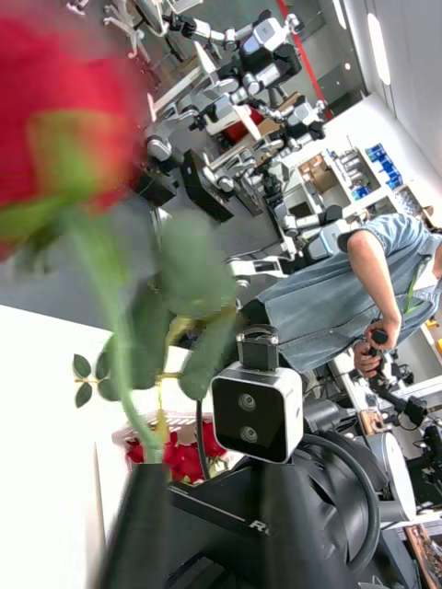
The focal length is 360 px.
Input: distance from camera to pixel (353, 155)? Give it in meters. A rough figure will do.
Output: About 5.74 meters.
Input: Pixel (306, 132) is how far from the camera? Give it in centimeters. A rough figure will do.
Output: About 350 centimeters.
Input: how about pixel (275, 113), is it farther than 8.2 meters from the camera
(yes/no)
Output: No.
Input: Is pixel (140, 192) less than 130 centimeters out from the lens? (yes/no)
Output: No.
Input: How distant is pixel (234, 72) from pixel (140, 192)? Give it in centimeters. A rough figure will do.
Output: About 106 centimeters.
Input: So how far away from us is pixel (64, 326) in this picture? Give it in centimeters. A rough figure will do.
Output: About 65 centimeters.
